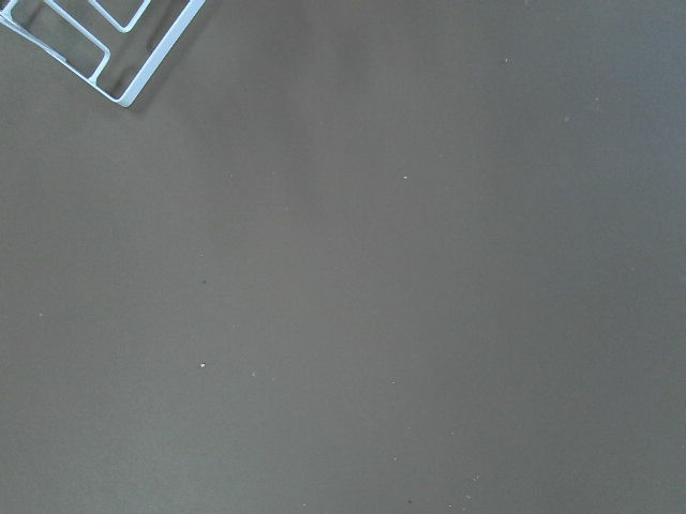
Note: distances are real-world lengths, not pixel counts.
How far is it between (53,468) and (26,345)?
9.5 centimetres

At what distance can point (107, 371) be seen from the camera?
1.209 ft

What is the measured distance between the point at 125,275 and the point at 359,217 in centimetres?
17.6

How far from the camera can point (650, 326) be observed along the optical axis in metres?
0.36

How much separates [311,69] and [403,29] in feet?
0.23

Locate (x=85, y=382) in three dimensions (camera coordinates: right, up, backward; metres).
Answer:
(-0.192, -0.091, -0.369)

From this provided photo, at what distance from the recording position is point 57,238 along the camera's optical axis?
364 millimetres

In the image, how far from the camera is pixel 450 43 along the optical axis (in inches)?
13.90

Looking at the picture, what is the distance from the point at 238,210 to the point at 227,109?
7.2cm

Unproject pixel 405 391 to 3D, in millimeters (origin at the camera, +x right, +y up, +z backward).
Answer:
(46, -97, -366)

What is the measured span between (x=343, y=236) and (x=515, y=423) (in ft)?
0.61

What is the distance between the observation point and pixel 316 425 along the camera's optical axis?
1.207 feet

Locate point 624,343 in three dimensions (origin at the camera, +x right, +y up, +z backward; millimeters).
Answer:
(204, -61, -361)

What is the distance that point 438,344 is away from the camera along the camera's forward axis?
36.4 cm

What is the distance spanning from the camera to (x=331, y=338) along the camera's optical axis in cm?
36.5

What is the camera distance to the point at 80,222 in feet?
1.19

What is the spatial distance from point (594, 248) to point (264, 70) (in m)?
0.27

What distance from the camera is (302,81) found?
1.168 feet
